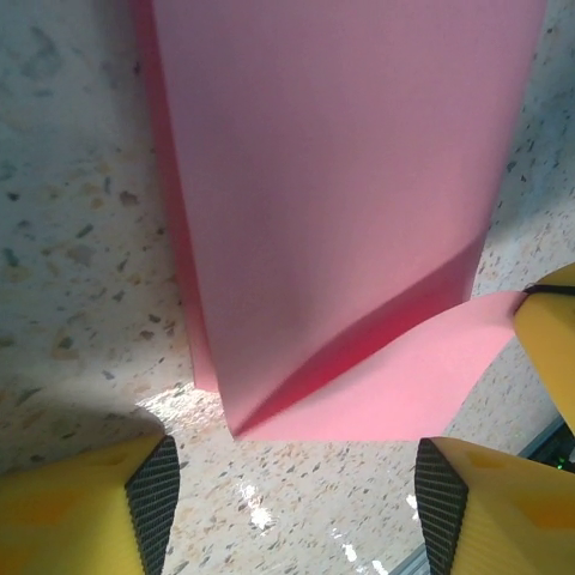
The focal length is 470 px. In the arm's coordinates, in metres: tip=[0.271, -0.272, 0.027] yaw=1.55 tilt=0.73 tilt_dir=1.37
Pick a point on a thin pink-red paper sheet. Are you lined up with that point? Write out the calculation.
Thin pink-red paper sheet: pixel (333, 132)
Where the gripper would land, going straight down: (259, 422)
Error right in the picture ≈ 0.020 m
Error up in the picture ≈ 0.057 m
Picture right, in the arm's axes = (cos(yaw), sin(yaw)) = (cos(1.55), sin(1.55)) = (0.021, 1.000)
Picture up, in the arm's axes = (-sin(yaw), cos(yaw)) = (-1.000, 0.021)
Move = error right × picture right + error up × picture up = 0.020 × (0.021, 1.000) + 0.057 × (-1.000, 0.021) = (-0.057, 0.021) m
Goal = tip + move = (0.271, -0.272) + (-0.057, 0.021) = (0.214, -0.251) m
Length of the move = √((-0.057)² + 0.021²) = 0.061 m
Lined up (within 0.02 m)? 0.061 ≥ 0.02, so no
